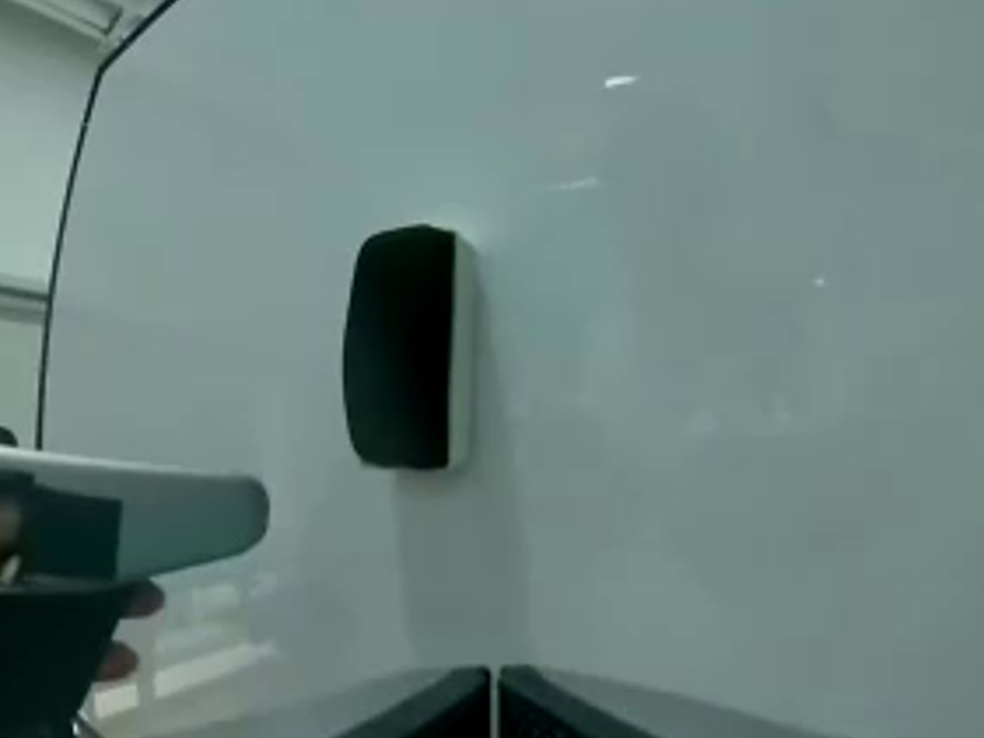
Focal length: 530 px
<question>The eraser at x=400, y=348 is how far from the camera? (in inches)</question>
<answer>The eraser at x=400, y=348 is at a depth of 8.6 in.</answer>
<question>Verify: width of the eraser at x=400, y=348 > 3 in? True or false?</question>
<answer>False</answer>
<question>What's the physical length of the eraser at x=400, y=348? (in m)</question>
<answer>The true length of the eraser at x=400, y=348, not its pixel size, is 0.103 m.</answer>
